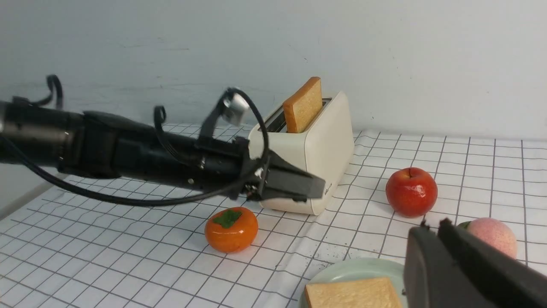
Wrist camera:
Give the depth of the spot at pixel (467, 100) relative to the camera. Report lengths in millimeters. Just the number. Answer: 805
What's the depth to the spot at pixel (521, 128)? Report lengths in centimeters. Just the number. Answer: 78.7
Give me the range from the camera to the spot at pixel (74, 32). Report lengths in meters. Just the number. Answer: 1.217
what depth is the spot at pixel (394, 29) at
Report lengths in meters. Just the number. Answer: 0.790
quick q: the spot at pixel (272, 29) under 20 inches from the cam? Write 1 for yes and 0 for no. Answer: 0
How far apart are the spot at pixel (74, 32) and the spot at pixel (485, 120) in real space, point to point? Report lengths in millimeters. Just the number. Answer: 1188
